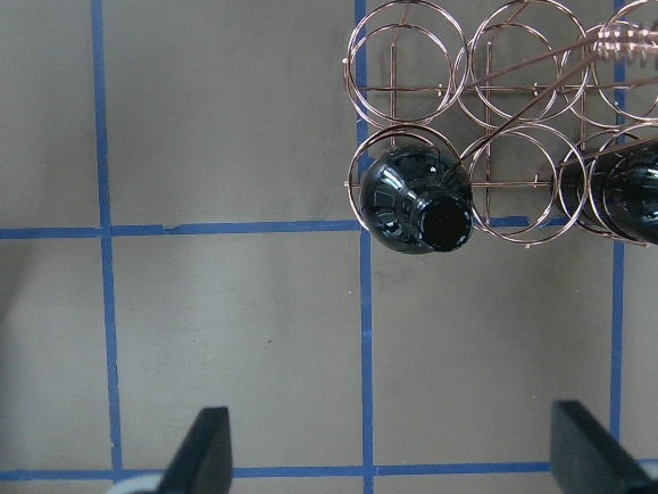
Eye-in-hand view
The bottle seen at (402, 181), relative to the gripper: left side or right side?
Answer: Right.
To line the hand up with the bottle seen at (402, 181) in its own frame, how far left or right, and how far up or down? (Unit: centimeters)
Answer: 2.0 cm to the right / 6.7 cm up.
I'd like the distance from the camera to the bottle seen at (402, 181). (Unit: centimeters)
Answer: 31.6 cm.
